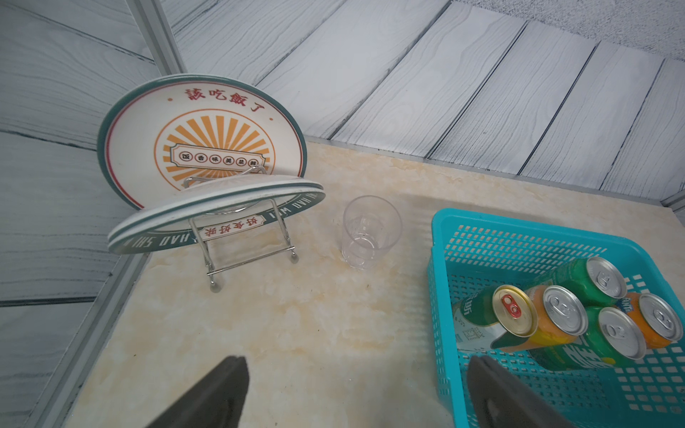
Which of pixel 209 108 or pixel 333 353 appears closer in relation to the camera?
pixel 209 108

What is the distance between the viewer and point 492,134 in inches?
19.59

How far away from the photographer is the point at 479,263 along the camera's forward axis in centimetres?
39.7

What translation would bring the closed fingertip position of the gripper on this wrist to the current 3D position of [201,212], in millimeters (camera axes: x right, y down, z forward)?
(-106, -59, 76)

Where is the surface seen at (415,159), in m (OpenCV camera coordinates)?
(0.143, -0.133, 0.522)

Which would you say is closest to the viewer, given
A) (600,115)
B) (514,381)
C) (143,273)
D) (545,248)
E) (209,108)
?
(514,381)

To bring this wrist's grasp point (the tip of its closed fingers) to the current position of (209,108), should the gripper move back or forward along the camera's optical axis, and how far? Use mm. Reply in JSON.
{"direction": "forward", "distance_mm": 137}

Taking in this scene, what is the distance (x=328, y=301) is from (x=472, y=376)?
27.5cm

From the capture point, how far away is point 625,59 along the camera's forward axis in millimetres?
385

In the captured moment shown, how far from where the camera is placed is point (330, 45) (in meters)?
0.395

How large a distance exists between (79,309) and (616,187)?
1075 mm

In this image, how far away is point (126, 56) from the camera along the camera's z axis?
0.333 metres

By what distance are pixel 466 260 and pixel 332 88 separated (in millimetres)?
370

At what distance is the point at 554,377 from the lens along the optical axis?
13.73 inches

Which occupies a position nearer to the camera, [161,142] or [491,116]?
[161,142]

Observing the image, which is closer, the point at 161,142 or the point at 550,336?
the point at 161,142

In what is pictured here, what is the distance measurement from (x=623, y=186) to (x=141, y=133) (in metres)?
0.942

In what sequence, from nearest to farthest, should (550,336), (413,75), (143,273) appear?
(550,336)
(143,273)
(413,75)

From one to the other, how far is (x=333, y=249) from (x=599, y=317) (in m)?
0.342

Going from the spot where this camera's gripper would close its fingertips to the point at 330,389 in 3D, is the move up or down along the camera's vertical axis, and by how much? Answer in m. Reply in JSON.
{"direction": "down", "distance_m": 0.141}

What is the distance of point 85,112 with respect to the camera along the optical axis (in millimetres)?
295

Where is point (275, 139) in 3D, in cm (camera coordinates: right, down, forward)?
(-8.8, -9.4, 28.3)

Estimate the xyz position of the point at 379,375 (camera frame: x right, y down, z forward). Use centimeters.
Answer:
(3.8, 18.4, 31.3)

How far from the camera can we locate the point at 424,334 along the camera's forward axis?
349 millimetres

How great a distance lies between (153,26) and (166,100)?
266 mm

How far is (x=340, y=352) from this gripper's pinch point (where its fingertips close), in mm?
249

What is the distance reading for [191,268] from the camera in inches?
13.28
